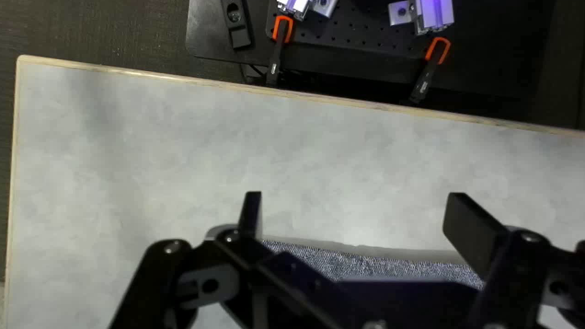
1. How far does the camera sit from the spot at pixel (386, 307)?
0.082m
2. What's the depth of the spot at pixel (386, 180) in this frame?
0.572m
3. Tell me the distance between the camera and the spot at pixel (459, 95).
0.605m
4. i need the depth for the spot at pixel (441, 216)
0.574m
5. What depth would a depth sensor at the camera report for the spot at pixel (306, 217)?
0.585m
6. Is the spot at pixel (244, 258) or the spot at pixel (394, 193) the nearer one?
The spot at pixel (244, 258)
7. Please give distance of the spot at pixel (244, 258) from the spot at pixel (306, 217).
0.489m
